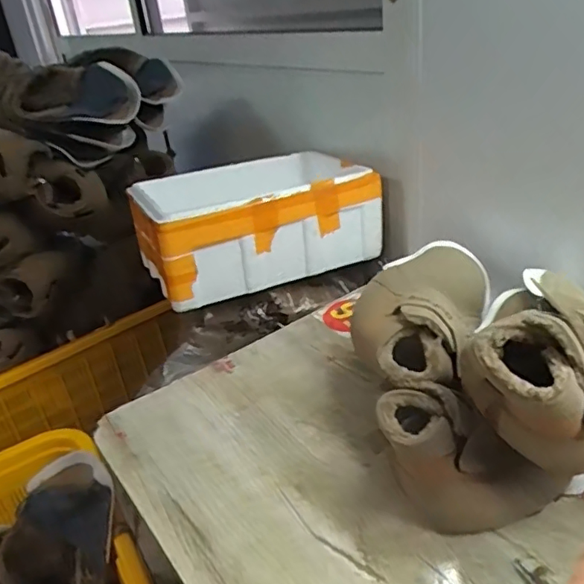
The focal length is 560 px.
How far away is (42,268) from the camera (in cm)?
120.3

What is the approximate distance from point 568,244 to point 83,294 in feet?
3.303

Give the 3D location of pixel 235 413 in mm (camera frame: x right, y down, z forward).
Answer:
(-76, 163, 755)

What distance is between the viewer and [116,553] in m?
0.779

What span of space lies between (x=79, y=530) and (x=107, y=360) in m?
0.612

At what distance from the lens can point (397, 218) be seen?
3.437 ft

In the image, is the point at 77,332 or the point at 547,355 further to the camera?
the point at 77,332

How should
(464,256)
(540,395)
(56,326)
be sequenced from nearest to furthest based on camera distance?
(540,395) → (464,256) → (56,326)

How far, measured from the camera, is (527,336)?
1.665ft

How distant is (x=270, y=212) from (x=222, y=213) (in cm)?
8.5

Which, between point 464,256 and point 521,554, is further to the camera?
point 464,256

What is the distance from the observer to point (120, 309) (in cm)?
136.3

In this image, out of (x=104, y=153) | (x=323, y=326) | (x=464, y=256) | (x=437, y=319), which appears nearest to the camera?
(x=437, y=319)

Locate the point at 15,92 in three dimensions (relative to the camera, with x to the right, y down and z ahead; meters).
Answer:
(-0.576, -0.415, 1.172)

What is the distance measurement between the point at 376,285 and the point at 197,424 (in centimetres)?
30.4

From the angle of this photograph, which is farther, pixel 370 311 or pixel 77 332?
pixel 77 332

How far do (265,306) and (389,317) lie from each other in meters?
0.361

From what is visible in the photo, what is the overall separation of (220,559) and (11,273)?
83.5cm

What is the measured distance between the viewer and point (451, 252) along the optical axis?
2.719ft

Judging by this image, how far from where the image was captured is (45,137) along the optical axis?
1.073 m

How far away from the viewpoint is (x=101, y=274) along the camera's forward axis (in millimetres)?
1278

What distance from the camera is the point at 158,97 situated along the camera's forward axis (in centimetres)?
121.2

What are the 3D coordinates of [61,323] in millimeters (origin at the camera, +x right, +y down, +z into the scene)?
(-533, 73, 1301)
